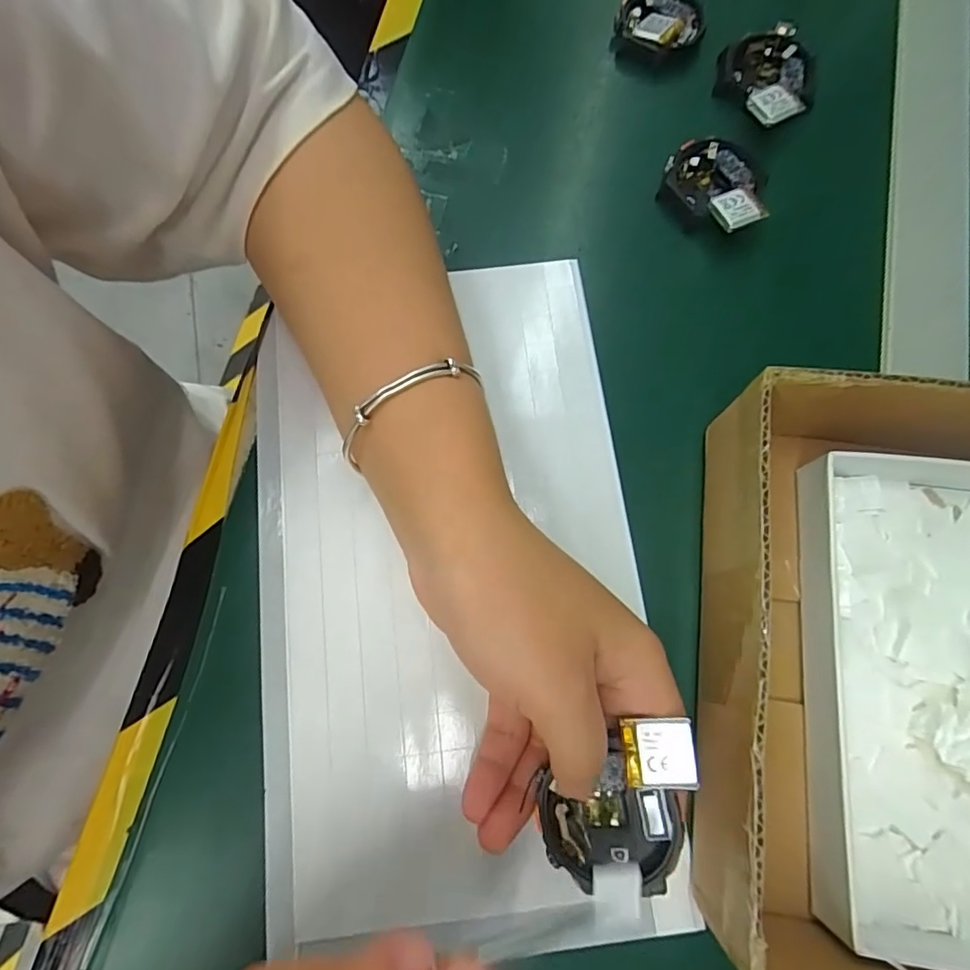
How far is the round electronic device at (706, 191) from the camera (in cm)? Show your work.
Edges: (657, 192), (759, 192)
Physical size ≈ 5.4 cm
Size in the image = 759 - 657 = 102 px
Focal length ≈ 540 px
Depth = focal length * physical size / size in the image = 540 * 5.4 / 102 = 28.6 cm
